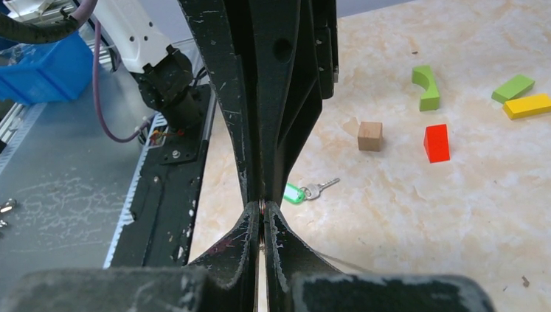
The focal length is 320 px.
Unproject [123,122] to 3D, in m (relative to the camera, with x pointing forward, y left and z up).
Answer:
(0.661, 0.316, 0.070)

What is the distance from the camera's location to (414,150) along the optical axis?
0.446 metres

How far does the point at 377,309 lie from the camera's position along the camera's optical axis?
0.031 m

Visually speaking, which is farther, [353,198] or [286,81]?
[353,198]

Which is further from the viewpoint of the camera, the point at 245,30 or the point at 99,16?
the point at 99,16

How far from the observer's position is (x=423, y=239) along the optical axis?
36.6 cm

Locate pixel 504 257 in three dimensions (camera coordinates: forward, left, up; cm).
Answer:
(33.3, -24.3, -10.7)

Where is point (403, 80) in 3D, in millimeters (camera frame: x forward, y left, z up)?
(534, -213, 125)

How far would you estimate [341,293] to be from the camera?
0.105ft

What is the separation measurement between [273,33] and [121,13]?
386mm

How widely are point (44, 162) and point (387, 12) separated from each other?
0.769m

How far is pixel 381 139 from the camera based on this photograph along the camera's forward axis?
0.457m

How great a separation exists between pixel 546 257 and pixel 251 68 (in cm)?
37.1

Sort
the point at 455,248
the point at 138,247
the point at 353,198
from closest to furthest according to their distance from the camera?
the point at 455,248 < the point at 353,198 < the point at 138,247

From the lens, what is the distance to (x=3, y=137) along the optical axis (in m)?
0.750

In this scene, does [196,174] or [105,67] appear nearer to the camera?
[196,174]

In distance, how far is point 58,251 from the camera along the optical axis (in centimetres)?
48.5

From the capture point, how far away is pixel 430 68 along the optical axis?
0.500 meters

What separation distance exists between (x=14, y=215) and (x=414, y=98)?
0.721 metres

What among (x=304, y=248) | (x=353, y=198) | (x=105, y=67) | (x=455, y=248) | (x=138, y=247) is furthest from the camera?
(x=105, y=67)

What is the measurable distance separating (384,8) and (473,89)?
296 mm

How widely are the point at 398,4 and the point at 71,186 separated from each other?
29.39 inches

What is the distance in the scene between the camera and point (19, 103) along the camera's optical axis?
0.835 metres
